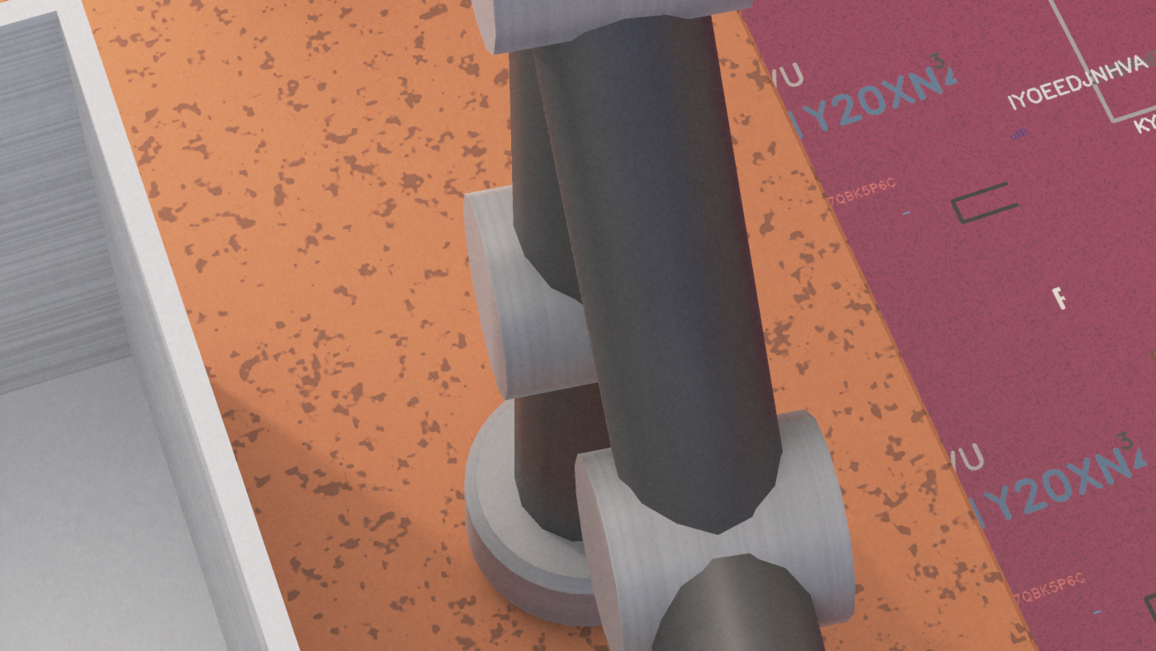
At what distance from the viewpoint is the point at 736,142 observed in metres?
1.212

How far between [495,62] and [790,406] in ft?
0.560

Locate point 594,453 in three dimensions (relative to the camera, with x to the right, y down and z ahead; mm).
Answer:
(4, 36, 948)

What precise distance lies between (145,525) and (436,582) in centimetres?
9.9

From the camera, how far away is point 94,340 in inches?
45.18

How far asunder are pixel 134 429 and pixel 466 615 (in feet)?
0.430

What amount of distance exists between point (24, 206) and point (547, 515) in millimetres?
192

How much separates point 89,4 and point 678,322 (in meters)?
0.419

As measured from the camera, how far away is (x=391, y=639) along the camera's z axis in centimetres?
112.2

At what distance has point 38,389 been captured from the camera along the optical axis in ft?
3.803

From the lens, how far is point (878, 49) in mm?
1967

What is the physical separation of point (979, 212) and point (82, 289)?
2.932 feet

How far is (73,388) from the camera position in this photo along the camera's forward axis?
1.160 m

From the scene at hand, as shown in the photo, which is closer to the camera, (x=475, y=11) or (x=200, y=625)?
(x=475, y=11)

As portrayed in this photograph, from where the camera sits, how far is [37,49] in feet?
3.239

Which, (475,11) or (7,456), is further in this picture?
(7,456)

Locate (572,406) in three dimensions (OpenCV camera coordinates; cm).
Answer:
(-0.2, 2.4, 101.5)

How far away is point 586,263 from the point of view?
0.888 metres

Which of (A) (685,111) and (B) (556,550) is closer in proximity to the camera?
(A) (685,111)

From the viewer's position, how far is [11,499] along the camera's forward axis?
114.0 cm

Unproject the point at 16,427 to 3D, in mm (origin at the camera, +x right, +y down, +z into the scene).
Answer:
(-190, 34, 1152)
